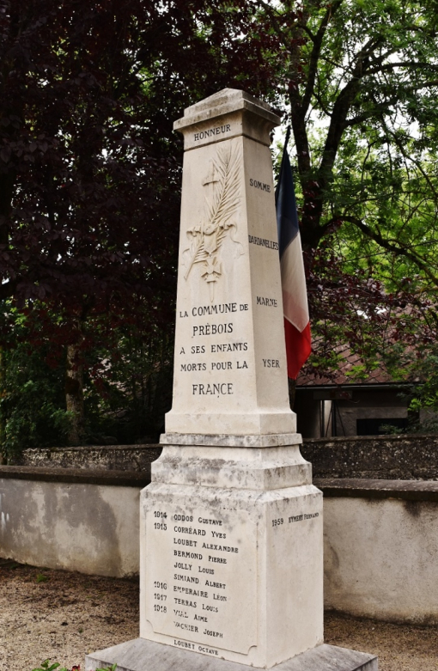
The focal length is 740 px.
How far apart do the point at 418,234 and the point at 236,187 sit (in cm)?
764

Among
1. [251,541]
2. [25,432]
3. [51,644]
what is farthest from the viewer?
[25,432]

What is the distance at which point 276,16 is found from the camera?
29.6 feet

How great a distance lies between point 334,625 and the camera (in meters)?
6.56

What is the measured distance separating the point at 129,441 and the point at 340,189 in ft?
19.0

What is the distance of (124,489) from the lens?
27.7 feet

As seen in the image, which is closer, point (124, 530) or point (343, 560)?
point (343, 560)

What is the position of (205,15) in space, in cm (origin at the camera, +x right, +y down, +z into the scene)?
(-15, -367, 843)

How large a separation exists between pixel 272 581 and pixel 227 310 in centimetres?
167

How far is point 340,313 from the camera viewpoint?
388 inches

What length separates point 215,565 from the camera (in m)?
4.51

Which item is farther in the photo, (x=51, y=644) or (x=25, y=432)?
(x=25, y=432)

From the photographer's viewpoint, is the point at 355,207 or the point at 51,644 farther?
the point at 355,207

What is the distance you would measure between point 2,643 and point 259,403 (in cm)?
350

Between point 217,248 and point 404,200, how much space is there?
783 cm

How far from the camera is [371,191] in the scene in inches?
411

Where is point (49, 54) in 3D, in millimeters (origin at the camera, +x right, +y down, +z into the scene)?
(-1552, -2571, 6728)

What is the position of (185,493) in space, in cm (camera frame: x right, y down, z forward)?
(-22, 101, 473)

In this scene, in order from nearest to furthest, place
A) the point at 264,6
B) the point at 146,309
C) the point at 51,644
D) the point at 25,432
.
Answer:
the point at 51,644
the point at 146,309
the point at 264,6
the point at 25,432

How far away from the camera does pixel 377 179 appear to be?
10.5 meters

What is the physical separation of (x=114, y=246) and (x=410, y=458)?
447 cm

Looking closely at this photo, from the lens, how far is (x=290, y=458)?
15.6 feet

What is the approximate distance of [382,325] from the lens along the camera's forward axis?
10.7m
